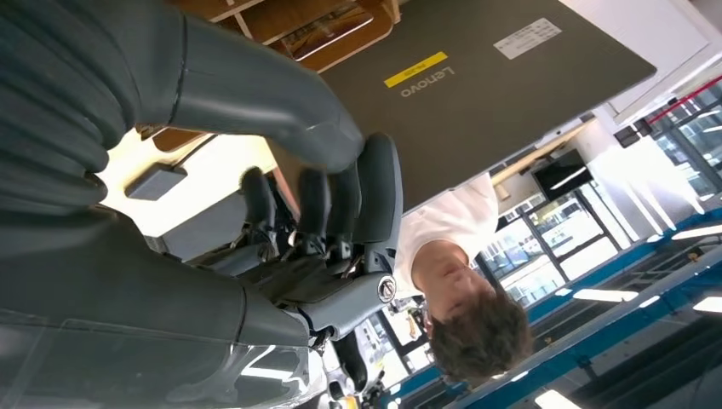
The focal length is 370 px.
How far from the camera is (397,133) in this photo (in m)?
0.366

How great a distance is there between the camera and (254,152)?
1.839 feet

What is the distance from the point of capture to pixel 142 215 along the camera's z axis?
0.578 meters

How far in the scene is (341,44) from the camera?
26.4cm

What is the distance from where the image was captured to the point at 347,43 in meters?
0.265

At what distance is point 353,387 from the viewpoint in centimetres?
174.1
